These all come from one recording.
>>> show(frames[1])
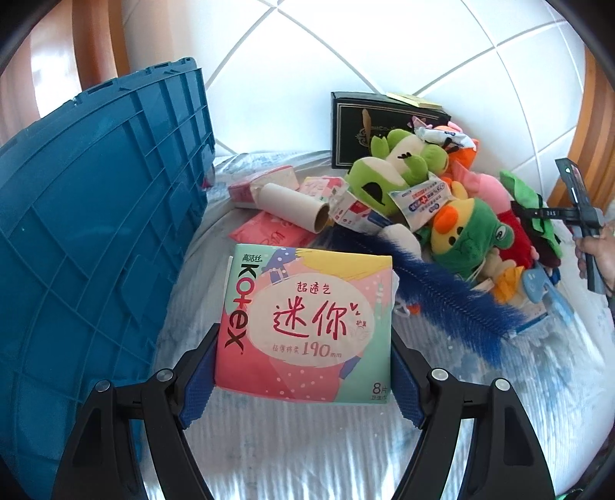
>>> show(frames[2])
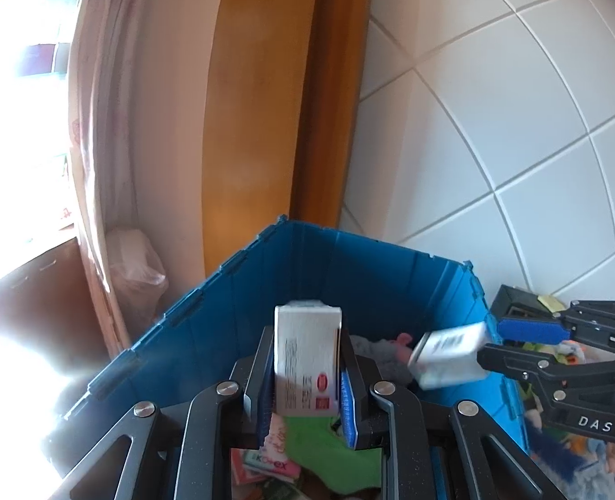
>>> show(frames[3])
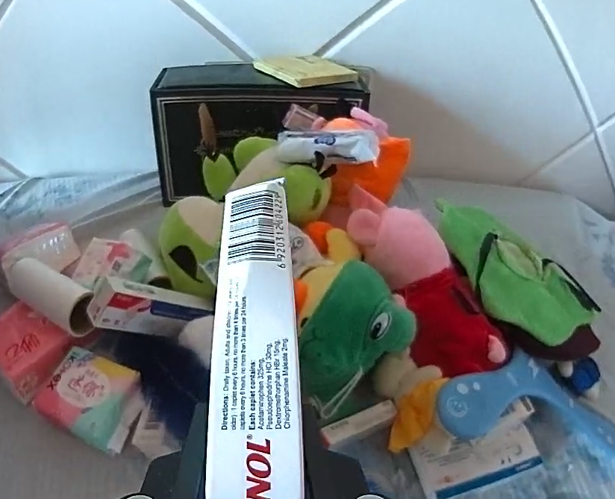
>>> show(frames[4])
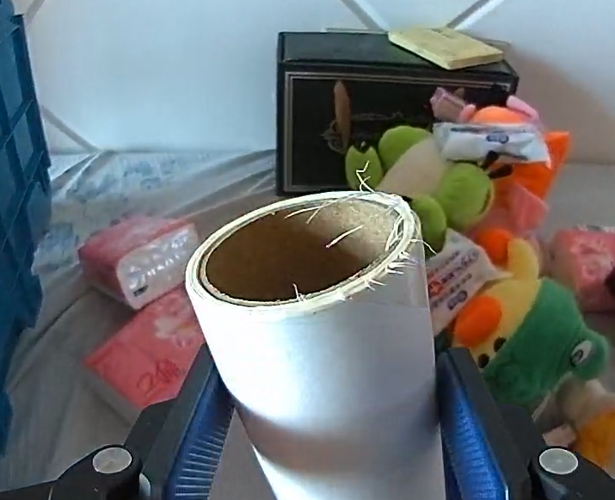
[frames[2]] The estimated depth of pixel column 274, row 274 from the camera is fifty-three centimetres.
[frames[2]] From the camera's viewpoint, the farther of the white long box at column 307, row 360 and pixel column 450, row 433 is the white long box at column 307, row 360.
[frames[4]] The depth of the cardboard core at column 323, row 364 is nine centimetres.
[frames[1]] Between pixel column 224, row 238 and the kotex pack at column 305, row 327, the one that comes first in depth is the kotex pack at column 305, row 327.
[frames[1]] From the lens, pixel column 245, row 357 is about nine centimetres away.
